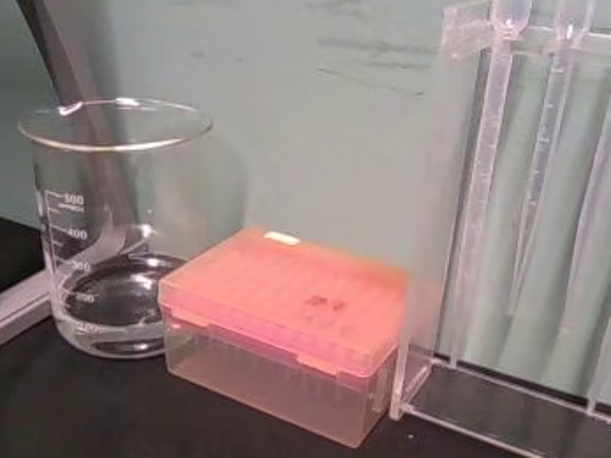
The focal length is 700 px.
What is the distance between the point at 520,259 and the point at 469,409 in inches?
3.09

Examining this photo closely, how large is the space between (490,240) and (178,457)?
0.598ft

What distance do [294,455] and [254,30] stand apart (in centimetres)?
21.7

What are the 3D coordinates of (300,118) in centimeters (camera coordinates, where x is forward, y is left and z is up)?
(37.9, 0.3, 5.8)

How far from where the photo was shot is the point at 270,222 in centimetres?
41.1

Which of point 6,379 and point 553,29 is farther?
point 6,379

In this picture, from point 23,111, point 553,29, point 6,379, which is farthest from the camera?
point 23,111

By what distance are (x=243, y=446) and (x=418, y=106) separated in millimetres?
182

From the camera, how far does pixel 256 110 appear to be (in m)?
0.390

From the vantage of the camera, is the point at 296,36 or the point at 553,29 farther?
the point at 296,36

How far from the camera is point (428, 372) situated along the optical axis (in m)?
0.357

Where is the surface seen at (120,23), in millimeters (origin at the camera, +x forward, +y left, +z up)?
(415, 106, 118)

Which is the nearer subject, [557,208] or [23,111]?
[557,208]

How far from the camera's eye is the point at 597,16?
291mm

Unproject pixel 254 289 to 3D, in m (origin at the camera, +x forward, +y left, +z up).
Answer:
(0.338, 0.025, -0.030)

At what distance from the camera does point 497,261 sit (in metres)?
0.348

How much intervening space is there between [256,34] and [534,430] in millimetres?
246

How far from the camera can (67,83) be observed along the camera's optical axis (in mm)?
389

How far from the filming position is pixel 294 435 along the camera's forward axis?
12.43 inches

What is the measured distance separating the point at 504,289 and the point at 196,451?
0.172m

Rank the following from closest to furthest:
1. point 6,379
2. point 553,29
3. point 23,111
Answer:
point 553,29, point 6,379, point 23,111

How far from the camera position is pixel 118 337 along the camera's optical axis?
0.358m

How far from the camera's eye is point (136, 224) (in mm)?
339
